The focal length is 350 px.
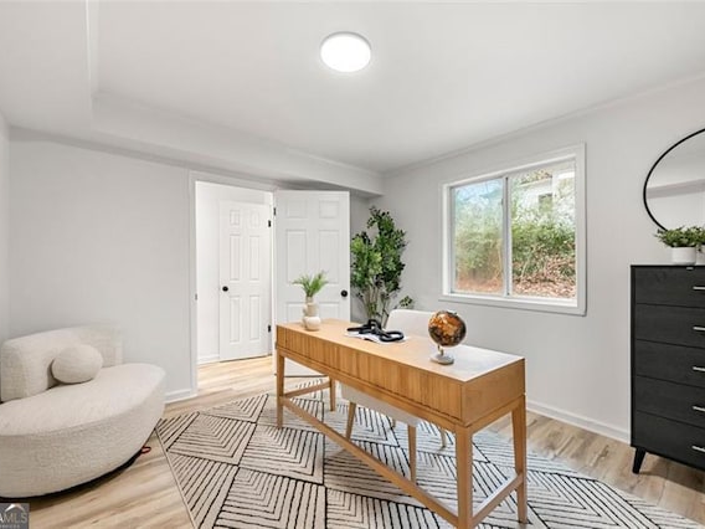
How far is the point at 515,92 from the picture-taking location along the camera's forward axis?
2.40m

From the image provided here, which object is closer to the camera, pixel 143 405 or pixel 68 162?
pixel 143 405

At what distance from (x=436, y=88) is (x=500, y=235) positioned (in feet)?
5.33

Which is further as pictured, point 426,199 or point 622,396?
point 426,199

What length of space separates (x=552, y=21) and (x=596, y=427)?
269 centimetres

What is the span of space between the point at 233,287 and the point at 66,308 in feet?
7.01

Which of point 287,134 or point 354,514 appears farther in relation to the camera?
point 287,134

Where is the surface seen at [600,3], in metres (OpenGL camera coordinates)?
(1.13, 1.19, -1.61)

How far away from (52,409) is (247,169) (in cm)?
238

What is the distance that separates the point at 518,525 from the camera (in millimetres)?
1670

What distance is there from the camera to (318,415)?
2.90m

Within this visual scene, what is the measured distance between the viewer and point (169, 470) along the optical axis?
2107 mm

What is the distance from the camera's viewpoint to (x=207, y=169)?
335 cm

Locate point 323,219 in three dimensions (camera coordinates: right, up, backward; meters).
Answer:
(-0.33, 0.52, -3.99)

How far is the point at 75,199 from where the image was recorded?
8.85ft

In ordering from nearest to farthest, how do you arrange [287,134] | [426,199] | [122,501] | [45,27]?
[45,27] → [122,501] → [287,134] → [426,199]

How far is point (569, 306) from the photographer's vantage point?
283cm

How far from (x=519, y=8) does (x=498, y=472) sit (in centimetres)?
247

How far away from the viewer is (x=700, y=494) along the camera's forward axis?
1.89m

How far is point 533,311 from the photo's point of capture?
9.95ft

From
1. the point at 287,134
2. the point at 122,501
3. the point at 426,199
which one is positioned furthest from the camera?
the point at 426,199

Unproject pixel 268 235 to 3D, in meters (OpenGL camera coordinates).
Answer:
(-1.19, 0.41, -4.95)

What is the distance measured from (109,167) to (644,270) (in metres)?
3.86
